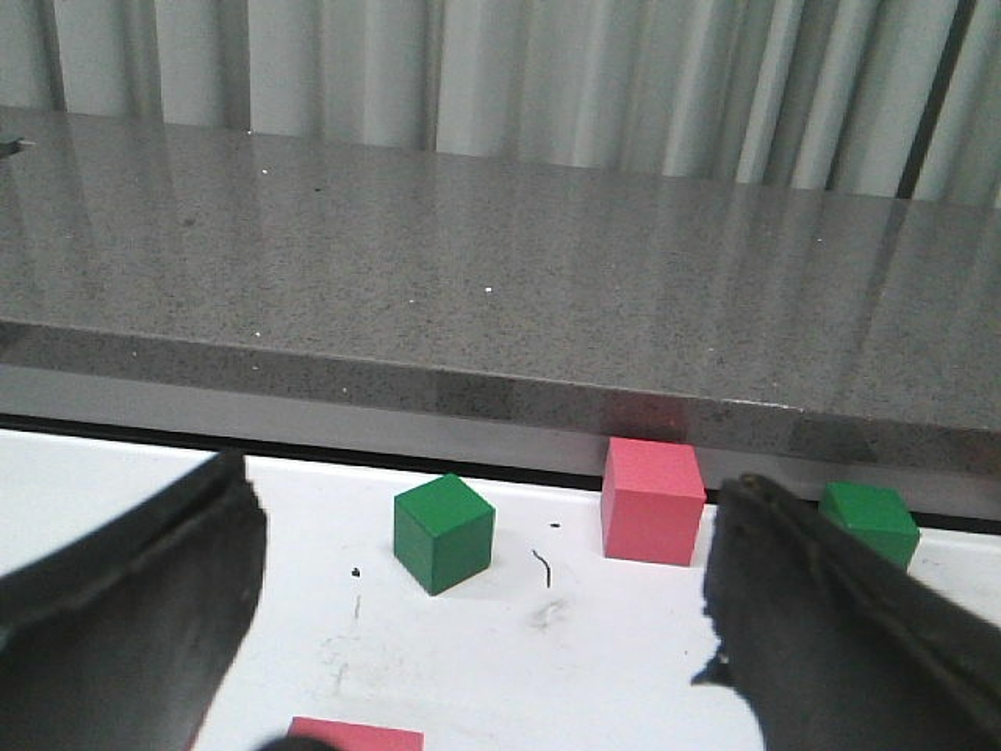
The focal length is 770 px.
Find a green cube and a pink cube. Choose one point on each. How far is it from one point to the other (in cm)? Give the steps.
Green cube: pixel (443, 523), depth ≈ 47.9 cm
Pink cube: pixel (651, 492), depth ≈ 50.5 cm
Offset across the image ≈ 13.5 cm
Depth offset = 50.5 − 47.9 = 2.6 cm
Distance = √(offset across the image² + depth offset²) = √(13.5² + 2.6²) = 13.7 cm
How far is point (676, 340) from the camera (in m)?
0.629
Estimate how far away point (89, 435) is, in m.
0.612
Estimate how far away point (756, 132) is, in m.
1.080
